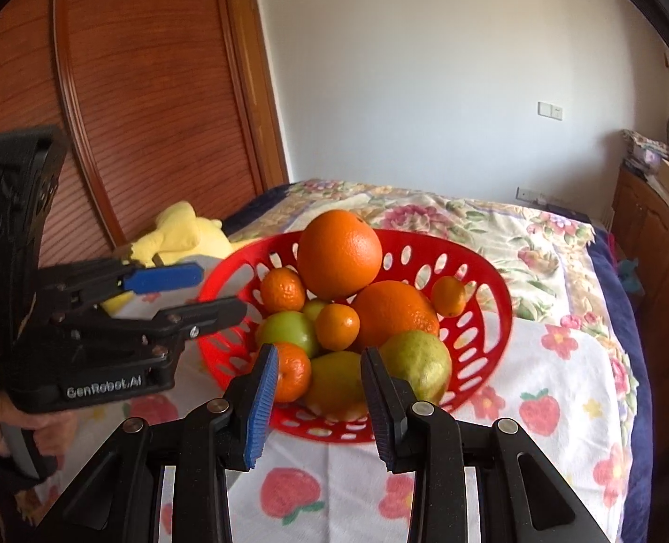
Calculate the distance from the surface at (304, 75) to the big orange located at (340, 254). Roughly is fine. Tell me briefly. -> Looks like 2.07 m.
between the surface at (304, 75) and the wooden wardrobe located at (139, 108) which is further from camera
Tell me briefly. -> The surface at (304, 75) is farther.
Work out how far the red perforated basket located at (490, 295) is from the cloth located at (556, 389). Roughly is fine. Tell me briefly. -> I'd say 0.13 m.
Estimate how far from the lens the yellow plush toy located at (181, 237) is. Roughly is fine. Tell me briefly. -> 0.64 m.
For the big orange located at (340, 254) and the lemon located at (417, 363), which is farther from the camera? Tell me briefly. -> The big orange, by depth.
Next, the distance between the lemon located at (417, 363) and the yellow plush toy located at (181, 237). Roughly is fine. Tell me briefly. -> Looks like 0.66 m.
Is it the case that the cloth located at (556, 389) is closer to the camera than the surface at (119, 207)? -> Yes.
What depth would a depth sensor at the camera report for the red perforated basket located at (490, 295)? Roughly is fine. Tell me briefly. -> Close to 0.22 m.
